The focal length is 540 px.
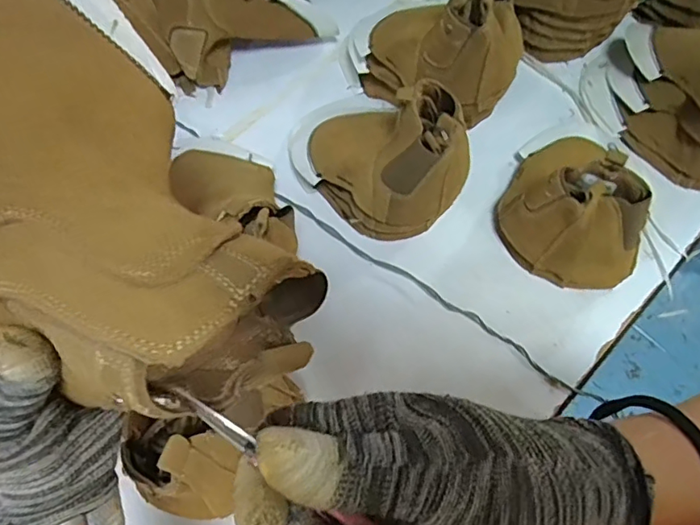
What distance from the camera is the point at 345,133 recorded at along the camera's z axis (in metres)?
0.698

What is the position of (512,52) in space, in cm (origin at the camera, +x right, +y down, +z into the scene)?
(20.6, -26.6, 68.1)

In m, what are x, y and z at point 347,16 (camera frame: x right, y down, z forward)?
(-0.005, -0.406, 0.886)

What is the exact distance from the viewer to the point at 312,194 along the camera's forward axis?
0.749m

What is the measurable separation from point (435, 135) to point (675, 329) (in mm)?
1268

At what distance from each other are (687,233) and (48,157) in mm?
764

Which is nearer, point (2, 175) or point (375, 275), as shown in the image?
point (2, 175)

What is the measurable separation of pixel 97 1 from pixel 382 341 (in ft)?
1.553

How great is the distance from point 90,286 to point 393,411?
11.5 cm

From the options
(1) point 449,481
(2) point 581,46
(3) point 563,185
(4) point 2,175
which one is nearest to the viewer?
(1) point 449,481

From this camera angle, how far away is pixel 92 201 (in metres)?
0.223

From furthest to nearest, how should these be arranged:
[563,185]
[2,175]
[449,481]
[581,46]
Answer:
1. [581,46]
2. [563,185]
3. [2,175]
4. [449,481]

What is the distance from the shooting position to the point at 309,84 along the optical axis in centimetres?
84.5

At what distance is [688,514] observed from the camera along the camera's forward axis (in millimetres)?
216

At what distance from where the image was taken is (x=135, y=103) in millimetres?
284

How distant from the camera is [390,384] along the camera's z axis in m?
0.643

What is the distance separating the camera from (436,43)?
0.647 meters

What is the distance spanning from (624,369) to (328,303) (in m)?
1.099

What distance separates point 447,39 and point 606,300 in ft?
1.257

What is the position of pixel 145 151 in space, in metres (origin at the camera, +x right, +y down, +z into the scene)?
(-0.103, -0.056, 0.272)

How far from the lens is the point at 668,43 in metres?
0.729

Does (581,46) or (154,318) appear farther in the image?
(581,46)
